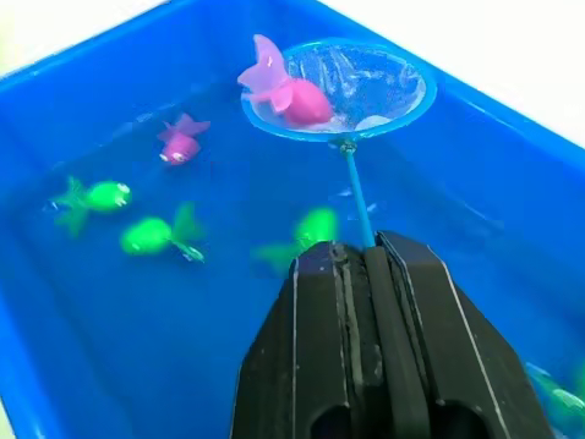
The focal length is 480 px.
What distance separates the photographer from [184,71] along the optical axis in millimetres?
284

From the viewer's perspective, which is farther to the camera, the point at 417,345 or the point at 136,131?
the point at 136,131

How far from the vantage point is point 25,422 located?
0.138m

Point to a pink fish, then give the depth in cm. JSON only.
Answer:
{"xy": [285, 92], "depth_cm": 19.2}

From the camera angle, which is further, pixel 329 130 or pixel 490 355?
pixel 329 130

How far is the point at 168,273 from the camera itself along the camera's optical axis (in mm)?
226

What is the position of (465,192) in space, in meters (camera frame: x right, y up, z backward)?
(0.078, 0.012, -0.213)

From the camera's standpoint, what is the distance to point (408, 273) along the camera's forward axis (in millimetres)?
70

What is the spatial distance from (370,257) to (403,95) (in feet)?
0.408

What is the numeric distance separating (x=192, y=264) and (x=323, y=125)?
0.297ft

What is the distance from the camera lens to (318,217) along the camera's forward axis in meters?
0.220

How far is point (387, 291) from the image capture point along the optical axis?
0.069m

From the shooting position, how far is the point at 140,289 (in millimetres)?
223

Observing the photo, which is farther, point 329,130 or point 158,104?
point 158,104

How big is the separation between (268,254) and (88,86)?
0.138 metres

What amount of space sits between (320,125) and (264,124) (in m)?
0.021

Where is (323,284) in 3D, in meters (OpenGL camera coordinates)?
(0.005, -0.009, -0.070)

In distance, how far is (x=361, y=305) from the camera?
68 millimetres

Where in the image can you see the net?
(342, 92)
